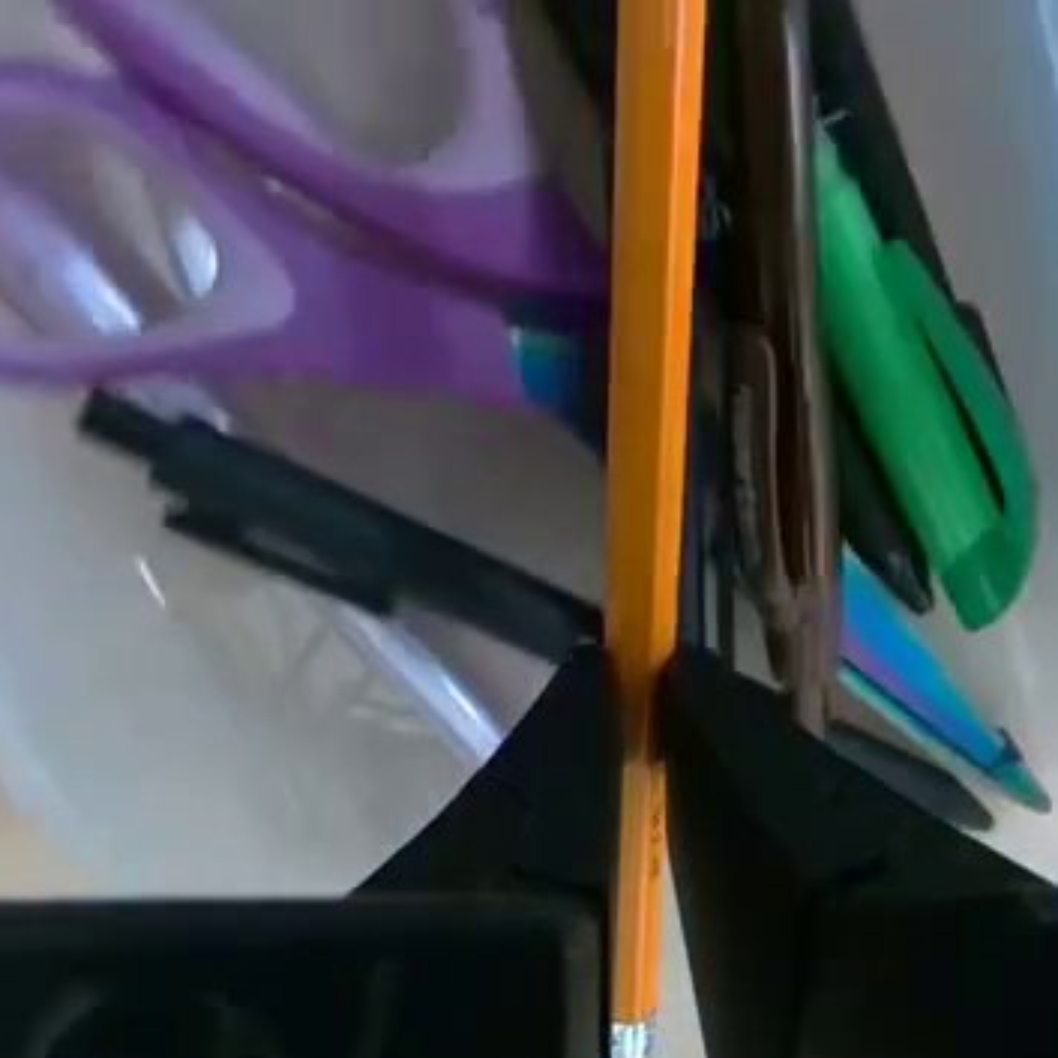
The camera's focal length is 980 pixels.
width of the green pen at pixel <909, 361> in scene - 0.02 m
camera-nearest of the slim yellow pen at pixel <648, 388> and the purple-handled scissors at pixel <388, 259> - the slim yellow pen
